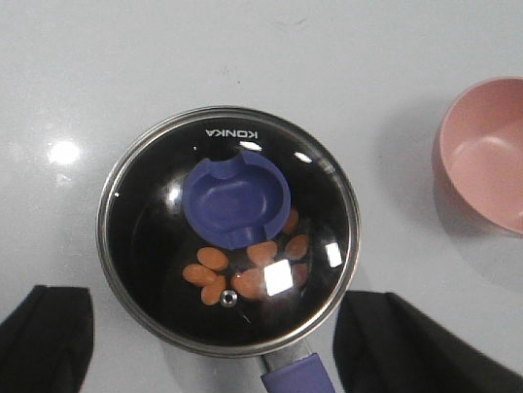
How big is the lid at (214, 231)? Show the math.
Actual size ≈ 17.0 cm
Endpoints: (97, 231), (358, 231)
Size in pixels = 358 - 97 = 261 px
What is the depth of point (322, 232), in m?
0.31
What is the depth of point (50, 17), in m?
0.46
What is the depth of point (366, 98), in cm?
44.5
